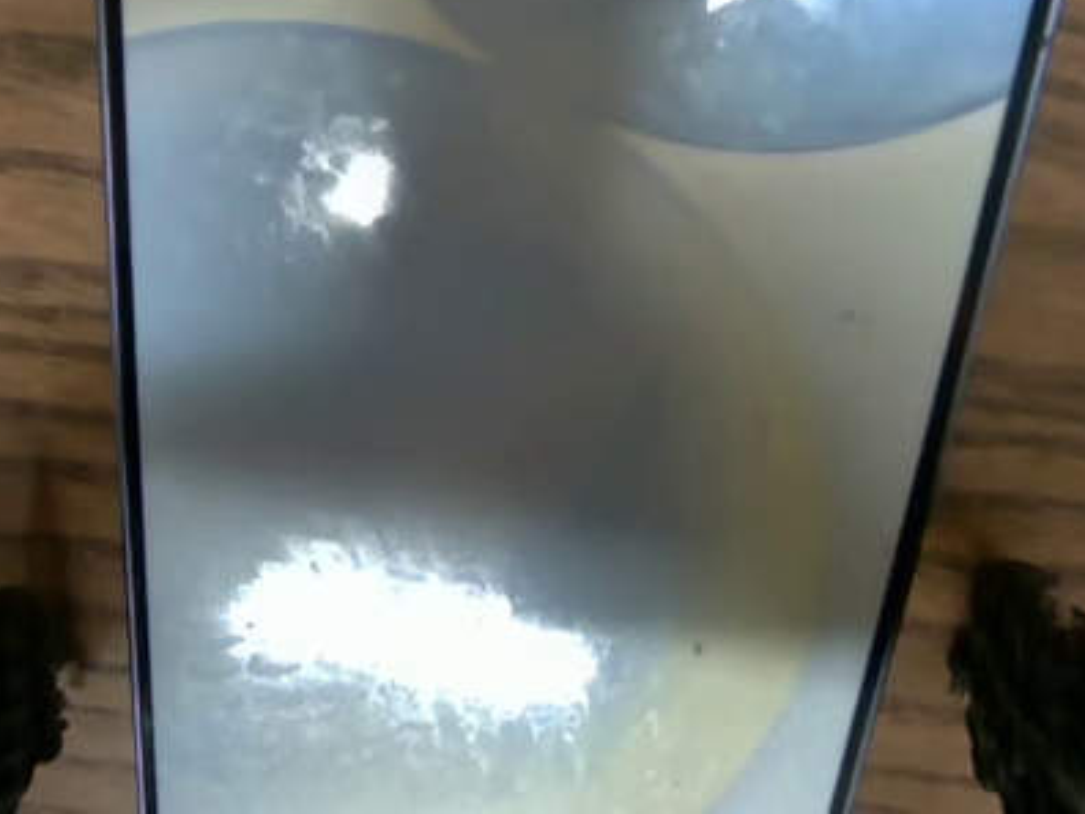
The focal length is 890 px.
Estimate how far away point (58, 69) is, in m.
0.08
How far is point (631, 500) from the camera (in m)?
0.09
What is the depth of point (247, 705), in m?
0.10
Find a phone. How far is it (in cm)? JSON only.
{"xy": [538, 297], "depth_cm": 8.1}
